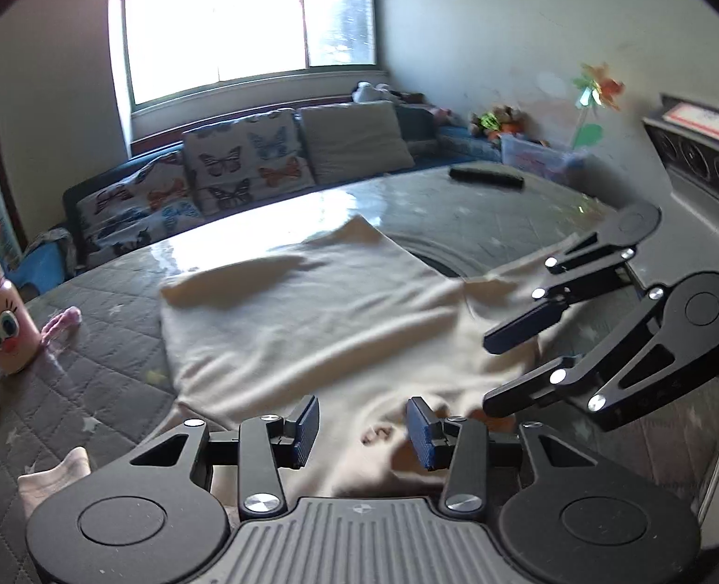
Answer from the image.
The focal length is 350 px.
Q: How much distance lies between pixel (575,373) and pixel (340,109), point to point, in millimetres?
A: 2005 millimetres
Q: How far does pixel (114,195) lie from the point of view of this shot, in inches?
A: 53.4 inches
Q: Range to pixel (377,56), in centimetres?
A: 257.7 centimetres
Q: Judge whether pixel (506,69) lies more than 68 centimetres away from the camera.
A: yes
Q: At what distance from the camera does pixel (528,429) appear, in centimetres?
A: 8.4 centimetres
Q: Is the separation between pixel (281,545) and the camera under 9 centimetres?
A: yes
